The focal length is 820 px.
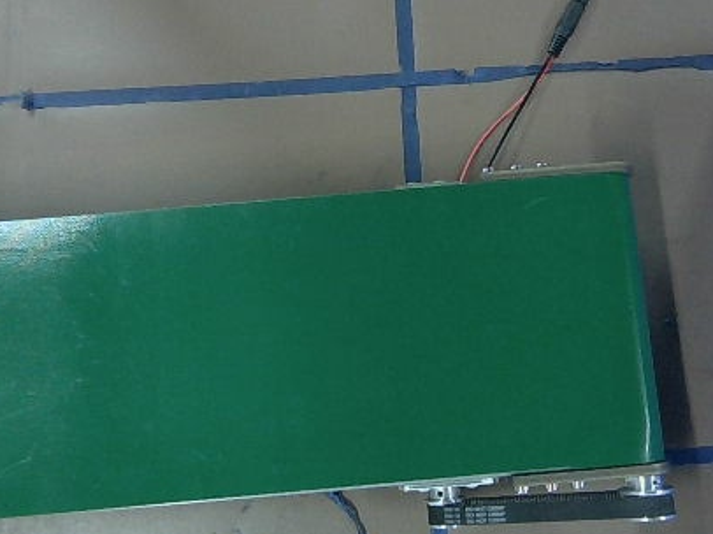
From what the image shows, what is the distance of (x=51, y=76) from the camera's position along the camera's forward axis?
518 millimetres

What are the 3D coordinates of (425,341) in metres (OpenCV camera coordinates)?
(0.035, 0.038, 0.413)

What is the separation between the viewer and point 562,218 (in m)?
0.418

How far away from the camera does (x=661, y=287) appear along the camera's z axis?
48.3 centimetres

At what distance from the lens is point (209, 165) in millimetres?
505

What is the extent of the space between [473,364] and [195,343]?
14.1 centimetres

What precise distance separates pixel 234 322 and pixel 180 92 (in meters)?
0.173

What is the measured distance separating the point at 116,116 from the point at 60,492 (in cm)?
23.0

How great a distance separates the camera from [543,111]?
502mm

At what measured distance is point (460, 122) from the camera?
1.651ft

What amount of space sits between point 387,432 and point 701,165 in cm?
25.8

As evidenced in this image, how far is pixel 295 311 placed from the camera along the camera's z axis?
1.371ft

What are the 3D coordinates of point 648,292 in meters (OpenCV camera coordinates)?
(0.175, 0.015, 0.482)

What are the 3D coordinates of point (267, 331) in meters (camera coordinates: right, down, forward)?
(-0.045, 0.033, 0.417)

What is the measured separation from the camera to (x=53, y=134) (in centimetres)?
51.2

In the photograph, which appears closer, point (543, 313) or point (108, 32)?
point (543, 313)

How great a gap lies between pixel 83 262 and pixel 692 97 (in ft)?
1.216

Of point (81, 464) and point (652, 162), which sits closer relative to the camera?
point (81, 464)

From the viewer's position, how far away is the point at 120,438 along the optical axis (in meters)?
0.411

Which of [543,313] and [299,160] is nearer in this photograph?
[543,313]
